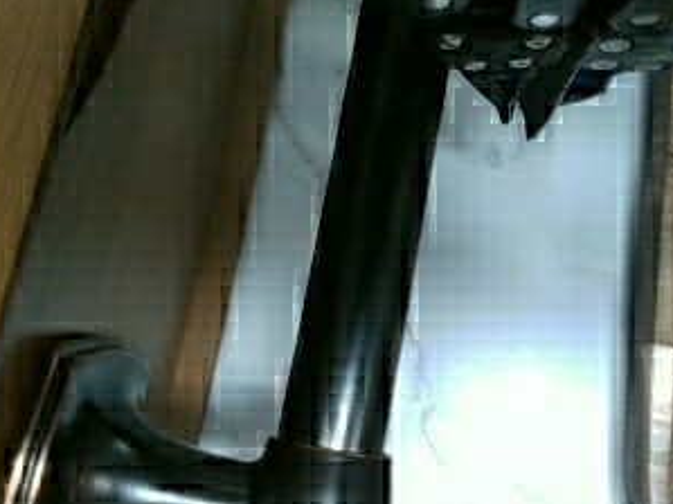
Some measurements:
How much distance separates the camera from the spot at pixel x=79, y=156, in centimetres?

Approx. 10.5 centimetres.

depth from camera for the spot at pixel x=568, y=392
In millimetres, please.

Approx. 210 millimetres.

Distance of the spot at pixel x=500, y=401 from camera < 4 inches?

Nope.

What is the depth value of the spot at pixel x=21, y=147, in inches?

Approx. 3.7 inches.

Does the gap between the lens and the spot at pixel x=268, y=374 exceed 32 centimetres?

Nope.

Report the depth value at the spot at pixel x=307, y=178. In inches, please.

Approx. 9.0 inches.

